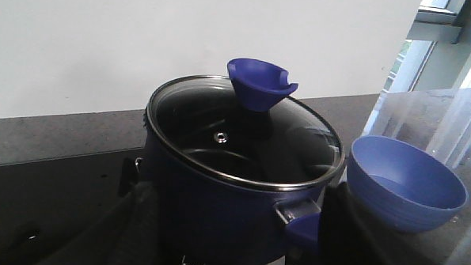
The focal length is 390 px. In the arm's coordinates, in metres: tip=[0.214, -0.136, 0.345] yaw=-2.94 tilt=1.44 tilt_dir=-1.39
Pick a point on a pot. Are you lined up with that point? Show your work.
Pot: pixel (227, 196)
Spot straight below the gripper: below the picture
Offset right in the picture ≈ 0.013 m
Offset up in the picture ≈ 0.114 m
Picture right, in the arm's axes = (cos(yaw), sin(yaw)) = (cos(-2.94), sin(-2.94)) = (-0.980, -0.200)
Picture up, in the arm's axes = (-sin(yaw), cos(yaw)) = (0.200, -0.980)
Move = offset right × picture right + offset up × picture up = 0.013 × (-0.980, -0.200) + 0.114 × (0.200, -0.980) = (0.010, -0.114) m
New position = tip + move = (0.214, -0.136) + (0.010, -0.114) = (0.224, -0.250) m
Distance to move = √(0.010² + (-0.114)²) = 0.114 m
Lined up (within 0.02 m)? 0.114 ≥ 0.02, so no
